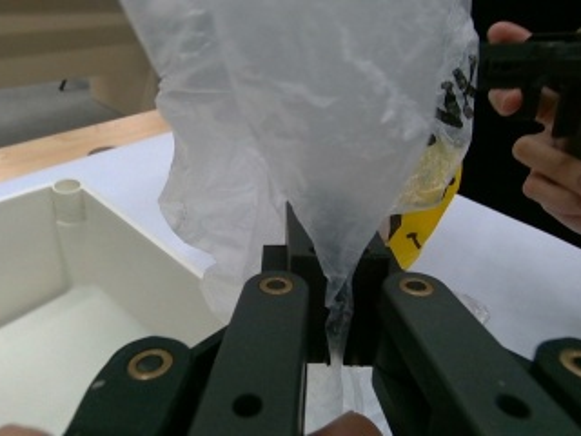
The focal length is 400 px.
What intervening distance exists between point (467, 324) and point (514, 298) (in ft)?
1.129

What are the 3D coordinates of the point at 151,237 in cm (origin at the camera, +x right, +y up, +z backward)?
(-8.0, -1.1, -22.5)

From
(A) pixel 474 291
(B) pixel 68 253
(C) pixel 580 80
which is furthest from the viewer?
(A) pixel 474 291

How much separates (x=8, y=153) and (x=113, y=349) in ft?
1.069

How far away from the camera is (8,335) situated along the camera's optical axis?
24.4cm

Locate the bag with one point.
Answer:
[305, 109]

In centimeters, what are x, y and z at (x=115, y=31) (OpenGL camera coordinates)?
(-74.1, 78.7, -163.9)

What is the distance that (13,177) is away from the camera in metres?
0.408

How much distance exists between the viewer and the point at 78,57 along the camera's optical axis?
5.174 ft

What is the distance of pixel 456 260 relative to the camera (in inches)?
15.38

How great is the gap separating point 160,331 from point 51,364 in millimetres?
66

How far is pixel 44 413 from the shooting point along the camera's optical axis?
21.2 cm

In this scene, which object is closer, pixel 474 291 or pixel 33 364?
pixel 33 364

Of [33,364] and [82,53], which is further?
[82,53]

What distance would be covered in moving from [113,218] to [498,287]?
0.332 meters

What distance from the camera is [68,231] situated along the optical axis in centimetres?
26.1

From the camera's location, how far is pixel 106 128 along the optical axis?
0.533 metres

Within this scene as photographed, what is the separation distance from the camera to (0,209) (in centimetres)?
22.7
